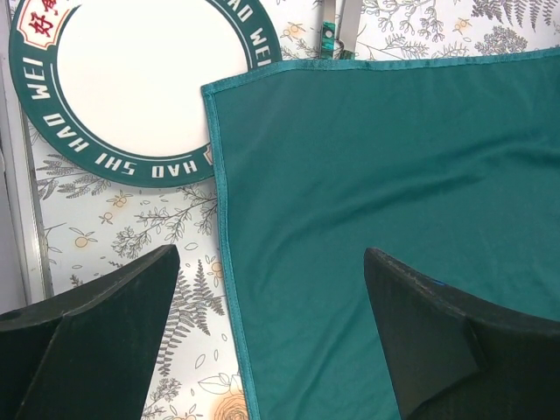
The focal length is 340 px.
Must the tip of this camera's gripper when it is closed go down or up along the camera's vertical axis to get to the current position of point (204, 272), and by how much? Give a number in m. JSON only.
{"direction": "down", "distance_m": 0.031}

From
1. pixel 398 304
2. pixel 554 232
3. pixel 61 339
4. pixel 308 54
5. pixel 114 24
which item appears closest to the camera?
pixel 61 339

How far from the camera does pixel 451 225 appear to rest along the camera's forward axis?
33.5cm

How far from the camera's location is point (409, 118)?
331mm

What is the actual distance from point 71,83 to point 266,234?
7.55 inches

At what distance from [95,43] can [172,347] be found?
9.75 inches

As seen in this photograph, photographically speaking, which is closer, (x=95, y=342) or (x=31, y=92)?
(x=95, y=342)

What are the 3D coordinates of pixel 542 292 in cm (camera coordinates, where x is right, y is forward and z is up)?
(28.1, 35.3, -8.3)

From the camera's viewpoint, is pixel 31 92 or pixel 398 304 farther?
pixel 31 92

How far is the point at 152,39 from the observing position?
27.7 centimetres

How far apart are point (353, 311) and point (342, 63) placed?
8.85 inches

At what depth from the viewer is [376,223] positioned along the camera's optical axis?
31.6cm

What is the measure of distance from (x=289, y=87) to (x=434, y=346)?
0.834 ft

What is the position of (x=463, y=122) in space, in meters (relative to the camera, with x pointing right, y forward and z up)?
(0.193, 0.346, 0.092)

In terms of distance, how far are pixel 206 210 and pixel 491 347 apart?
24.4cm

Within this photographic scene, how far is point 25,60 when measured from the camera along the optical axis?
245 mm

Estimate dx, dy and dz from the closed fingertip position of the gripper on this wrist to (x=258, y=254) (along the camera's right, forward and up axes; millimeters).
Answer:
(-11, 139, -16)

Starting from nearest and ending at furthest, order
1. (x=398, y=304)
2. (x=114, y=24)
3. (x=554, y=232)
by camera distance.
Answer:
(x=398, y=304) < (x=114, y=24) < (x=554, y=232)

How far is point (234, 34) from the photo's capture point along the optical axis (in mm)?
291

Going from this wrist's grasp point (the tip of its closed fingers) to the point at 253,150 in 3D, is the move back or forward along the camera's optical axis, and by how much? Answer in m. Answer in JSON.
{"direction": "forward", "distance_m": 0.136}

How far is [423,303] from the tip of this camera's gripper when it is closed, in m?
0.072

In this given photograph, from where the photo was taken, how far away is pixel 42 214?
259mm

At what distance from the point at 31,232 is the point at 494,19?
495mm

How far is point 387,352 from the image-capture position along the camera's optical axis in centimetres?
12.0

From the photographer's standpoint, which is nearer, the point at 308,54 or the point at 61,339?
the point at 61,339

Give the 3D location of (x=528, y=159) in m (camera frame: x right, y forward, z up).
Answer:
(0.272, 0.360, 0.057)

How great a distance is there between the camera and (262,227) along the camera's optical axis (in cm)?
28.9
